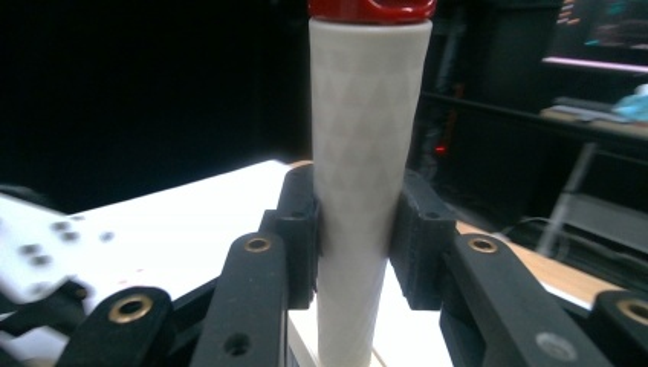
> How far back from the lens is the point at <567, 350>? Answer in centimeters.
4.6 cm
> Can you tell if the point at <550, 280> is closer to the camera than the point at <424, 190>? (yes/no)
no
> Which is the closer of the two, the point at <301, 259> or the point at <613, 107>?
the point at <301, 259>
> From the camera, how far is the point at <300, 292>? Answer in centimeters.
8.2 cm
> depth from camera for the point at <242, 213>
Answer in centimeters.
46.3 cm
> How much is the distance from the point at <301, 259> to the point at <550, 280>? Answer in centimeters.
44.8 cm
